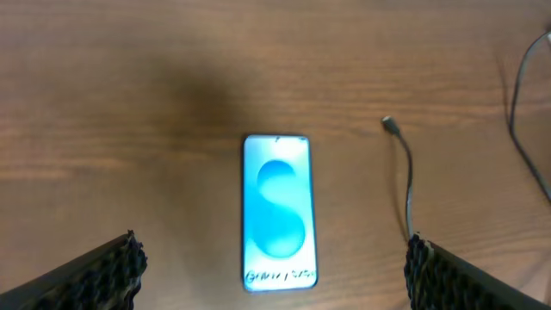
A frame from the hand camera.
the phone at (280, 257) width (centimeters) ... 7.5
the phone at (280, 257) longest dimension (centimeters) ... 15.9
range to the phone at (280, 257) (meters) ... 0.278
